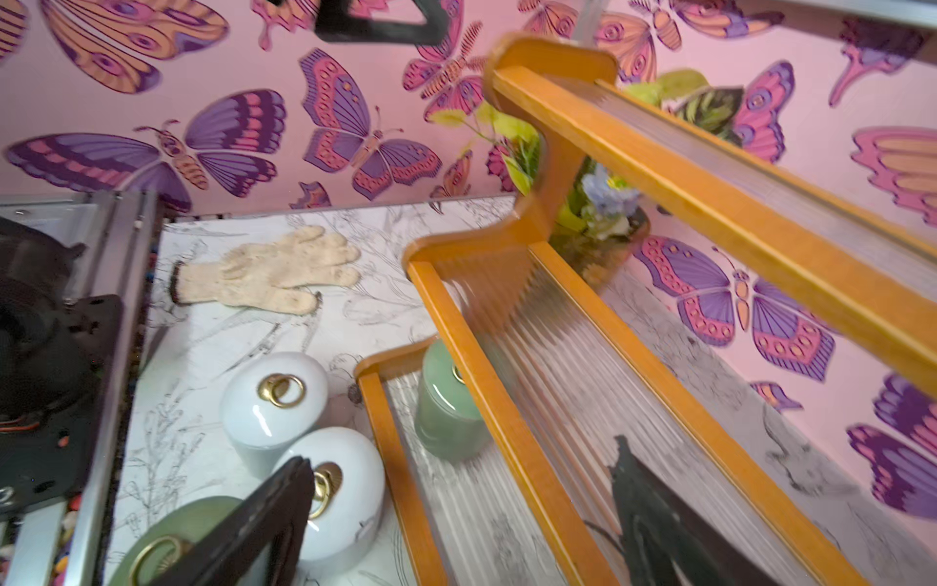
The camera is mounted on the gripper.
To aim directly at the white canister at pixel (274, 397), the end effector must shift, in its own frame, down.
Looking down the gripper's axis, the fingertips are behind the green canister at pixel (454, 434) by 0.13 m.
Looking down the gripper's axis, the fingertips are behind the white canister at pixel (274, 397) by 0.12 m.
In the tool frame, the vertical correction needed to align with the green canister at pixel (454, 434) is 0.13 m down.
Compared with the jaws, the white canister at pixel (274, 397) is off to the left.
